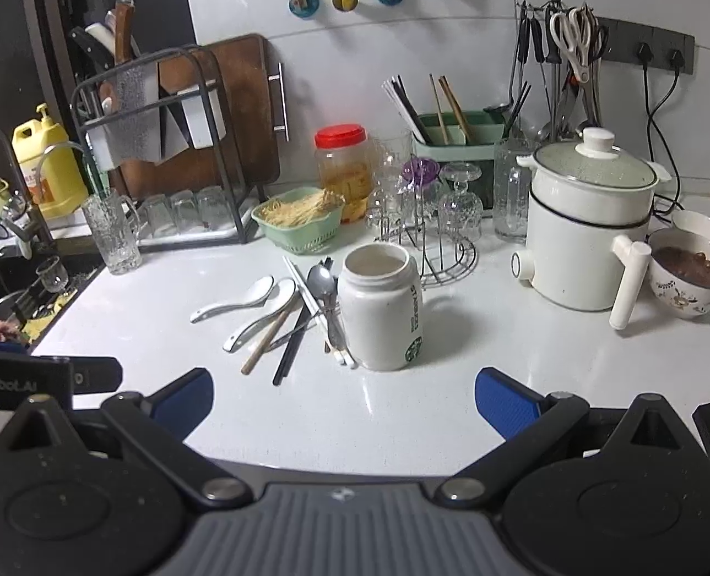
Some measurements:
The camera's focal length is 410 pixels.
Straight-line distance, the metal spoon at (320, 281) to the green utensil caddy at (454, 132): 352 mm.
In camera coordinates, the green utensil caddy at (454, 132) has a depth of 653 mm.
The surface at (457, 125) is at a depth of 669 mm.
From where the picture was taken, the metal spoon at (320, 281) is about 566 mm away.
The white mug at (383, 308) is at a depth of 388 mm.
